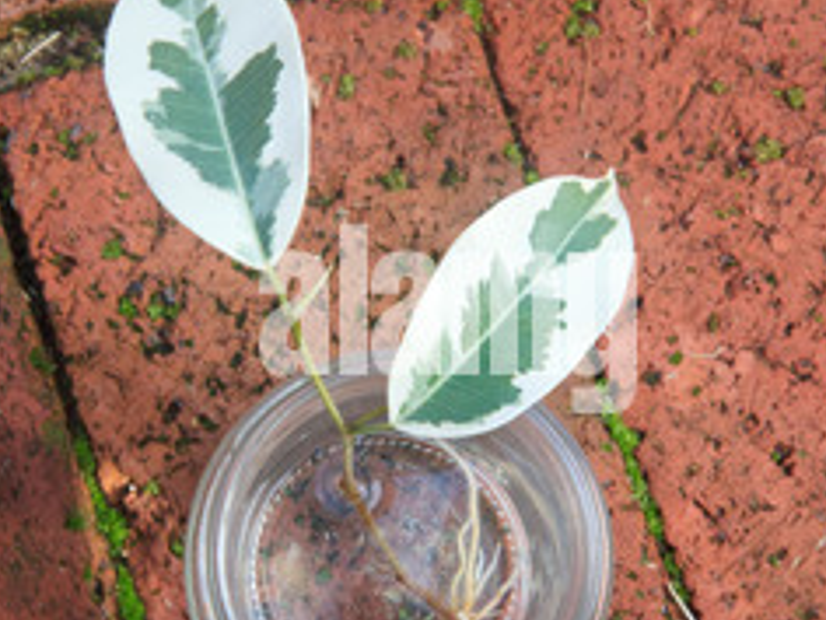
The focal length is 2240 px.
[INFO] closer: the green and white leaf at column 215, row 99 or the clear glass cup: the green and white leaf
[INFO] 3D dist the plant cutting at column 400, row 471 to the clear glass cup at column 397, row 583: 2.4 cm
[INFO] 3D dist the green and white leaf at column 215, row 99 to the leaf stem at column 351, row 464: 9.2 cm
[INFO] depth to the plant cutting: 45.4 cm
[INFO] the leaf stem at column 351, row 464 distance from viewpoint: 44.0 cm
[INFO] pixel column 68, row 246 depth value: 45.7 cm
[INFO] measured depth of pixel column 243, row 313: 45.9 cm
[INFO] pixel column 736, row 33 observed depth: 47.4 cm
